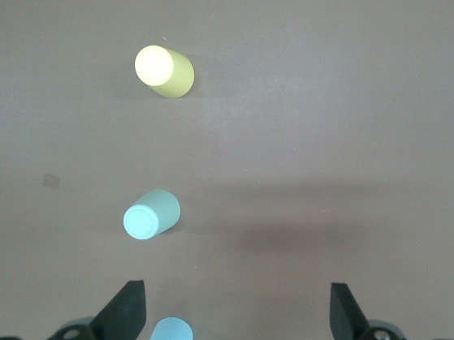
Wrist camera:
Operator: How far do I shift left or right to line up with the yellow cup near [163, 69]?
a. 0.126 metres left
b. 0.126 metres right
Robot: a.
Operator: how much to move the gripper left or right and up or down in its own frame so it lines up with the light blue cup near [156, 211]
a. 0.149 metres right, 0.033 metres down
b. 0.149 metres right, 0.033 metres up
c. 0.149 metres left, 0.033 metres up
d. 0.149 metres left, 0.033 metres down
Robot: d.
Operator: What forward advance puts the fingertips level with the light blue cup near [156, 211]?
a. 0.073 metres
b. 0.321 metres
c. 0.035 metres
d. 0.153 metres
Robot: b.
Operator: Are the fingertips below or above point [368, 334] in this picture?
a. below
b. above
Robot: b.
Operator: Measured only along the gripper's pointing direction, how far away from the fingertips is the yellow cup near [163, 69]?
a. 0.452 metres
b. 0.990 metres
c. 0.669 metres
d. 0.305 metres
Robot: d.
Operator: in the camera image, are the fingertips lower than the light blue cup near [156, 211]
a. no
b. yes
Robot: b.
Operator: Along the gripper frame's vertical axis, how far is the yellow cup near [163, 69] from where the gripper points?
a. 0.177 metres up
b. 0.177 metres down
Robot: a.
